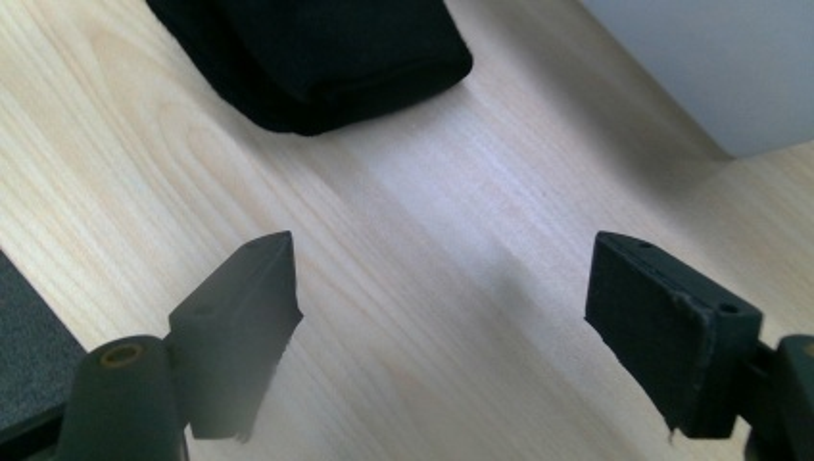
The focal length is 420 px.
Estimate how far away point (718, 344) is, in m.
0.06
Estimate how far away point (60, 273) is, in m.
0.14
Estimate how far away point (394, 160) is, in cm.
14.2
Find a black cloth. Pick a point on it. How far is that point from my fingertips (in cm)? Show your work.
Where the fingertips would meet: at (439, 254), depth ≈ 11.2 cm
Black cloth: at (317, 64), depth ≈ 10.7 cm
Ahead = object depth - fingertip depth = 10.7 - 11.2 = -0.5 cm
Right of the fingertips ≈ -3.2 cm
Down from the fingertips ≈ -4.9 cm
Distance = √(ahead² + right² + down²) = √((-0.5)² + (-3.2)² + (-4.9)²) = 5.9 cm
